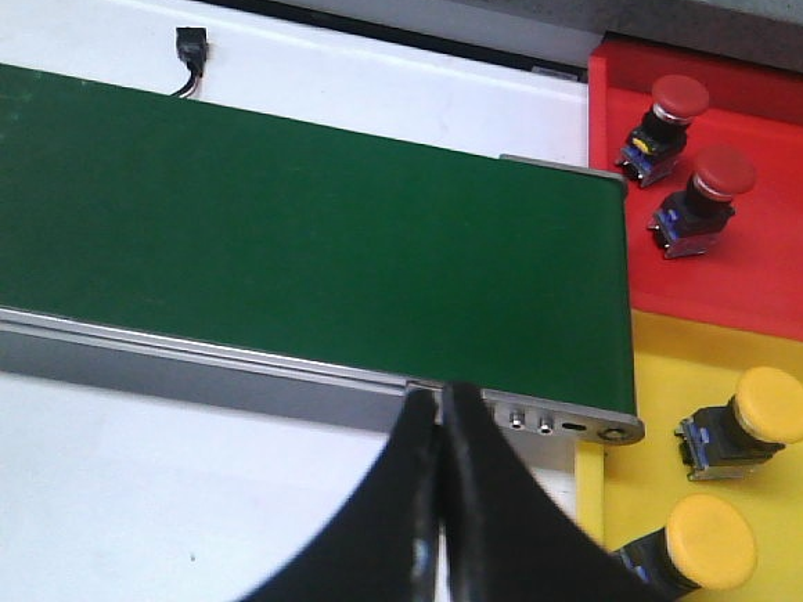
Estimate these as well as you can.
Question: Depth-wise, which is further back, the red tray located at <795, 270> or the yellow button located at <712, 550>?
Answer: red tray

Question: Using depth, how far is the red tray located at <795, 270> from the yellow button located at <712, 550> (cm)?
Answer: 25.5

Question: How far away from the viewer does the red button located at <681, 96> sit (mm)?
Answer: 445

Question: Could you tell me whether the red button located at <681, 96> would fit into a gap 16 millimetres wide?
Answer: no

